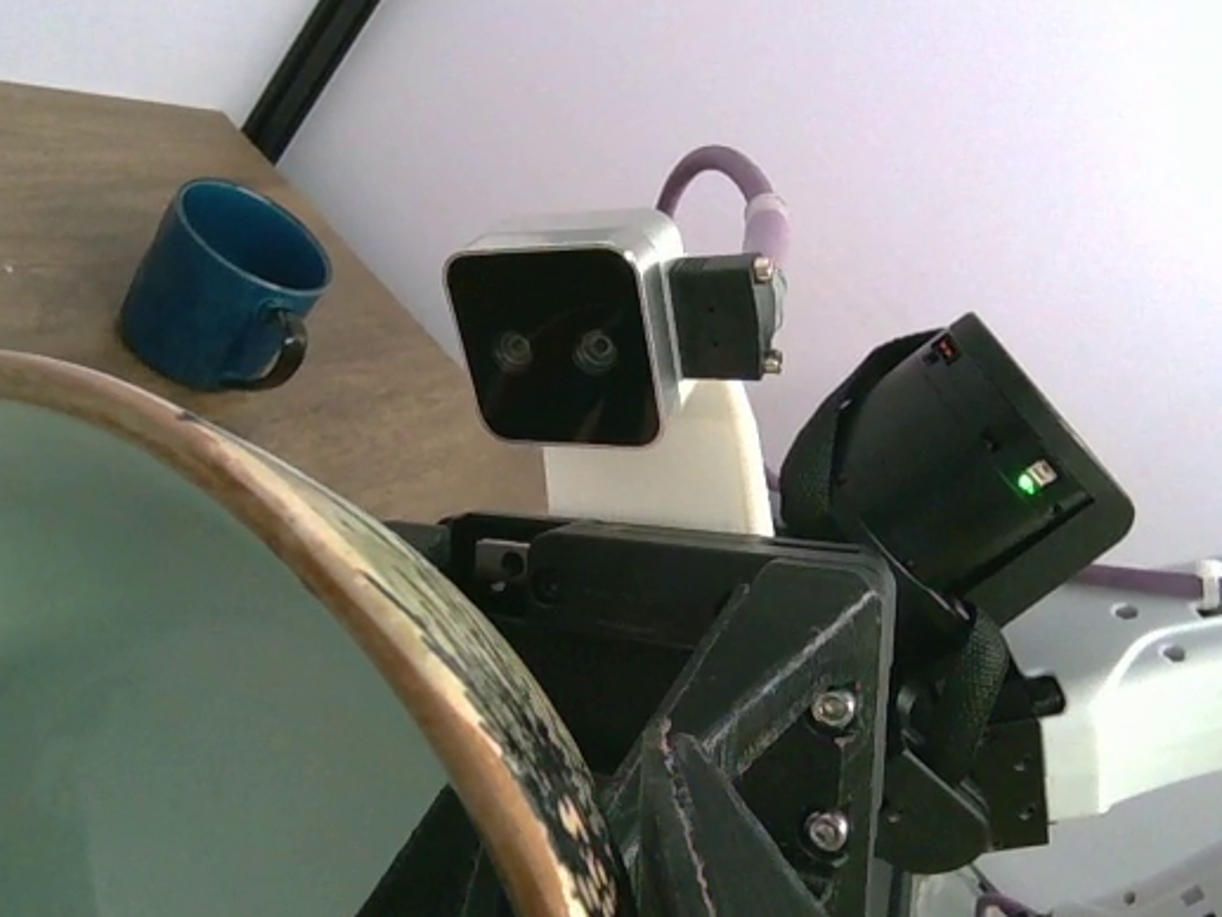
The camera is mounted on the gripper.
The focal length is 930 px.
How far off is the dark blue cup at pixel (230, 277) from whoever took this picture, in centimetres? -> Close to 46.3 cm.
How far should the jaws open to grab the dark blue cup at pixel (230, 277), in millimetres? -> 92 mm, roughly.
